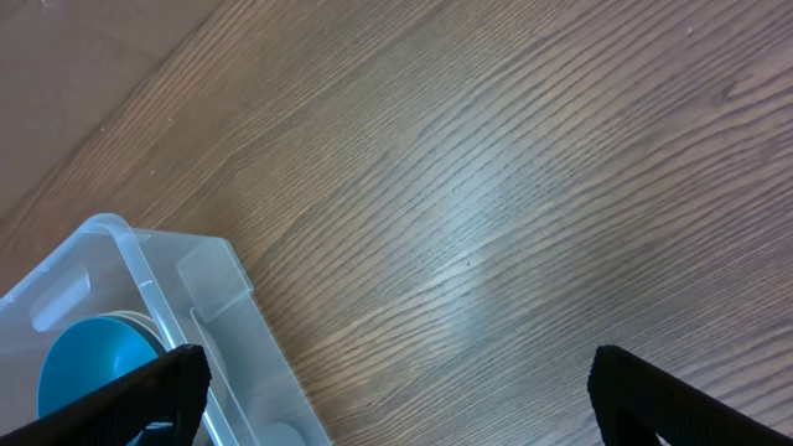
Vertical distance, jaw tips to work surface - 275 mm
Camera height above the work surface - 366 mm
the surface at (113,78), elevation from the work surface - 24 mm
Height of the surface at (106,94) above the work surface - 16 mm
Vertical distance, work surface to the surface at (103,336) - 76 mm
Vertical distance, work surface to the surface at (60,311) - 98 mm
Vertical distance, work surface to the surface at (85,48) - 67 mm
